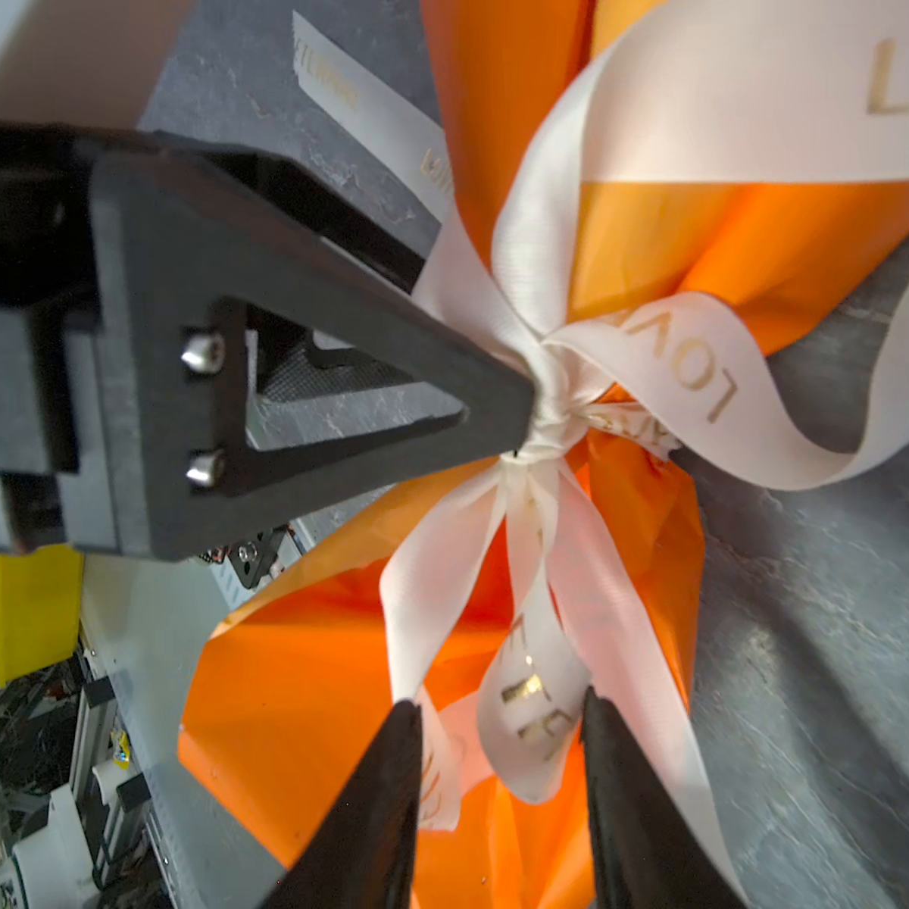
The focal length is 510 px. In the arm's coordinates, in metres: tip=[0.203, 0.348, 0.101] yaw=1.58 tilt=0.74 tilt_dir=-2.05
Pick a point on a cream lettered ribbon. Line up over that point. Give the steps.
Cream lettered ribbon: pixel (738, 89)
Where the gripper would land: (495, 728)
Offset right in the picture ≈ 0.031 m
Offset up in the picture ≈ 0.101 m
Picture right, in the arm's axes = (cos(yaw), sin(yaw)) = (cos(1.58), sin(1.58)) = (-0.009, 1.000)
Picture up, in the arm's axes = (-sin(yaw), cos(yaw)) = (-1.000, -0.009)
Move = offset right × picture right + offset up × picture up = 0.031 × (-0.009, 1.000) + 0.101 × (-1.000, -0.009) = (-0.101, 0.030) m
Target = tip + move = (0.203, 0.348) + (-0.101, 0.030) = (0.102, 0.378) m
Distance to move = √((-0.101)² + 0.030²) = 0.105 m
Lined up already (within 0.02 m)? 0.105 ≥ 0.02, so no
